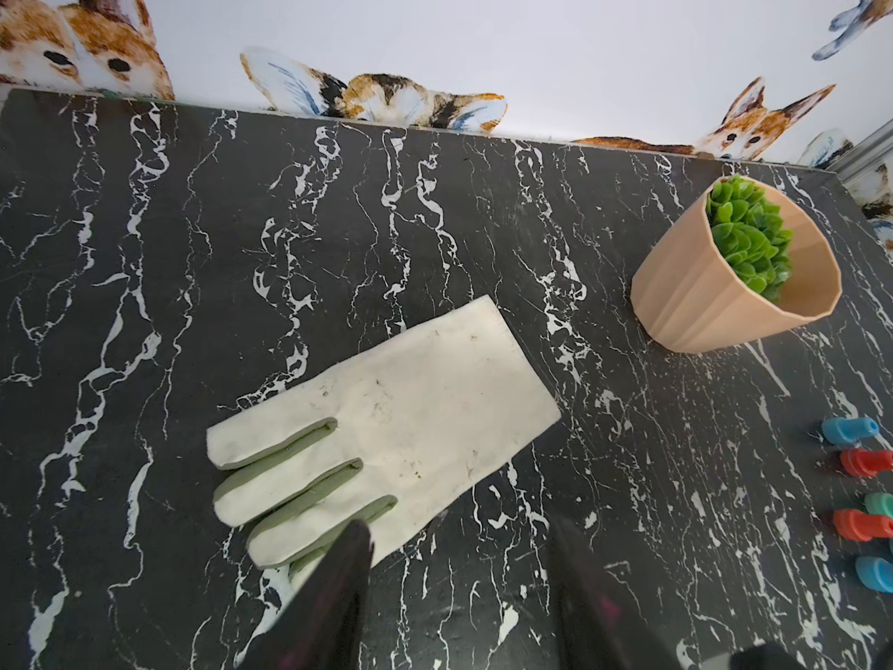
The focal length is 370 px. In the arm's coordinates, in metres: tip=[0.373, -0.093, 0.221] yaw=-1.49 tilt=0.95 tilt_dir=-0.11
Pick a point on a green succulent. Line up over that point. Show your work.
Green succulent: pixel (751, 238)
Going straight down, the gripper lands at: (391, 531)
Gap right in the image ≈ 0.266 m
Gap up in the image ≈ 0.200 m
Image right, in the arm's axes = (cos(yaw), sin(yaw)) = (cos(-1.49), sin(-1.49)) = (0.081, -0.997)
Image up, in the arm's axes = (-sin(yaw), cos(yaw)) = (0.997, 0.081)
Move = gap right · image right + gap up · image up = 0.266 · (0.081, -0.997) + 0.200 · (0.997, 0.081) = (0.221, -0.249) m
Target = tip + move = (0.373, -0.093) + (0.221, -0.249) = (0.594, -0.342) m
Length of the move = √(0.221² + (-0.249)²) = 0.333 m
Lined up to begin with (within 0.02 m)? 0.333 ≥ 0.02, so no
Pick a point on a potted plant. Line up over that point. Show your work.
Potted plant: pixel (737, 277)
Going straight down, the gripper lands at: (391, 531)
Gap right in the image ≈ 0.239 m
Gap up in the image ≈ 0.161 m
Image right, in the arm's axes = (cos(yaw), sin(yaw)) = (cos(-1.49), sin(-1.49)) = (0.081, -0.997)
Image up, in the arm's axes = (-sin(yaw), cos(yaw)) = (0.997, 0.081)
Move = gap right · image right + gap up · image up = 0.239 · (0.081, -0.997) + 0.161 · (0.997, 0.081) = (0.180, -0.225) m
Target = tip + move = (0.373, -0.093) + (0.180, -0.225) = (0.553, -0.318) m
Length of the move = √(0.180² + (-0.225)²) = 0.288 m
Lined up to begin with (within 0.02 m)? 0.288 ≥ 0.02, so no
